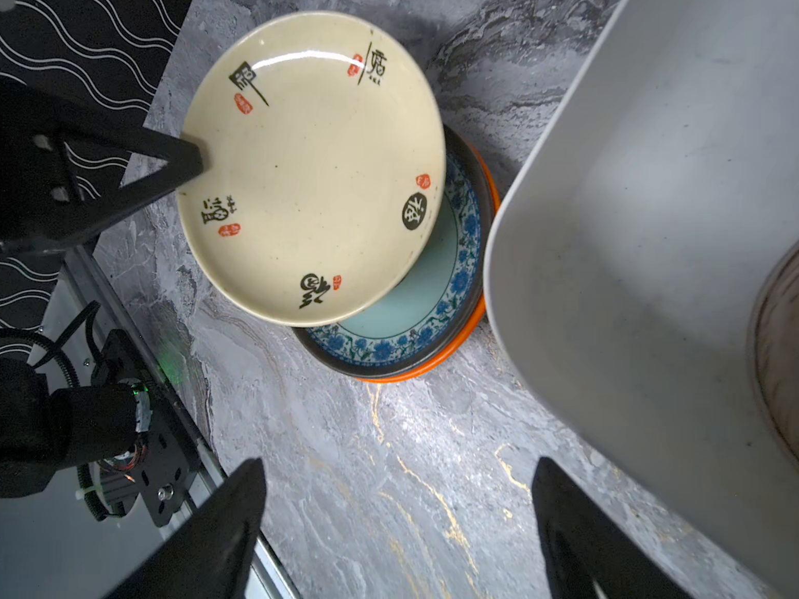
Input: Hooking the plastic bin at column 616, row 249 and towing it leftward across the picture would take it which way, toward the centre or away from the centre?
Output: toward the centre
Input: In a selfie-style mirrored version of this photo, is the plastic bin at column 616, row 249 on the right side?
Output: no
